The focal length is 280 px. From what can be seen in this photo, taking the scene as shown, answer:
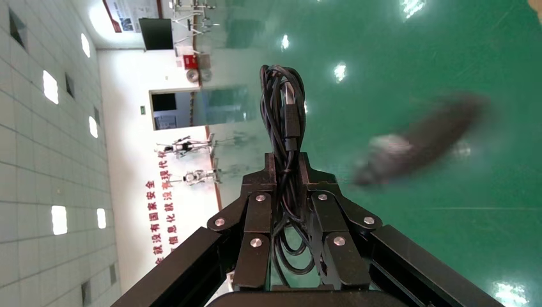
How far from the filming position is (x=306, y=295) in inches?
2.73
